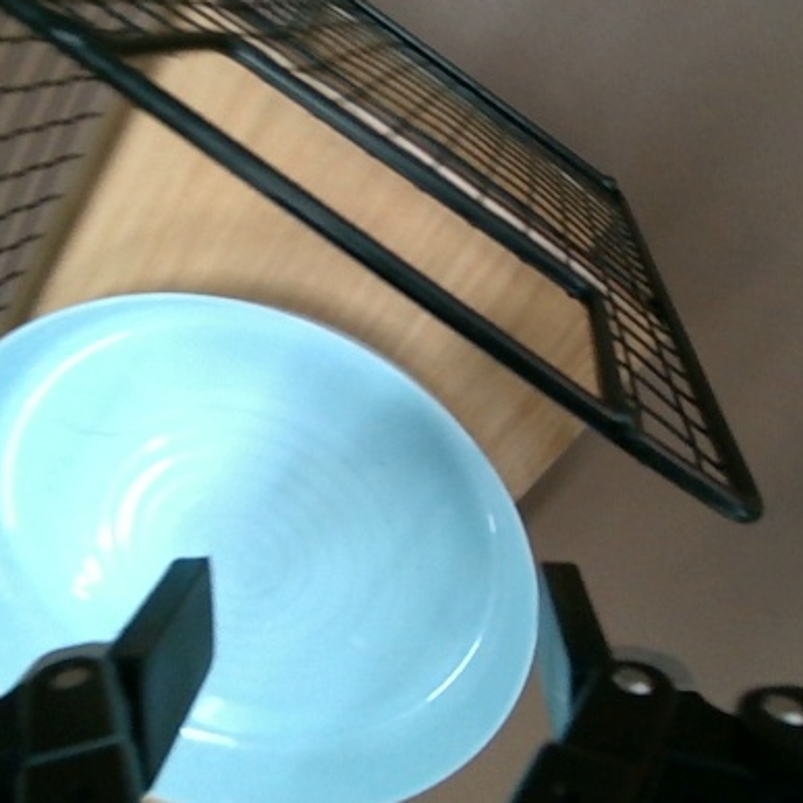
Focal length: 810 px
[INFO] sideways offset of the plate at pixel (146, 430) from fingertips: 2.7 inches left
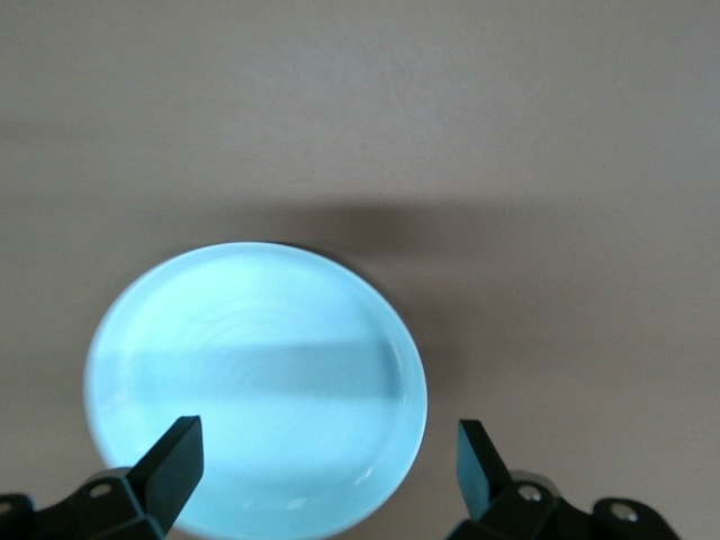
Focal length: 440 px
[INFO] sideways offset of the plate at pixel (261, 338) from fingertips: 1.8 inches left
